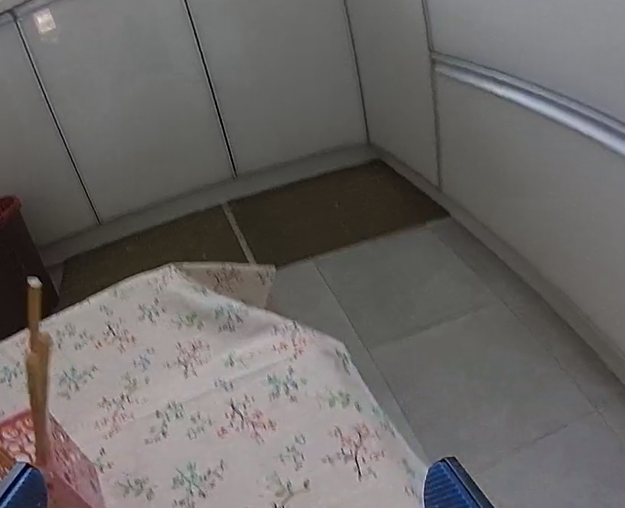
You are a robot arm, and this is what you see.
The range from the camera to the holder at <70, 483> is 29.4 centimeters.
Measured from the camera, pixel <298, 101> is 125.4 centimeters away.
Of pixel <349, 390> and pixel <357, 239>, the one in front from the camera's view is pixel <349, 390>.
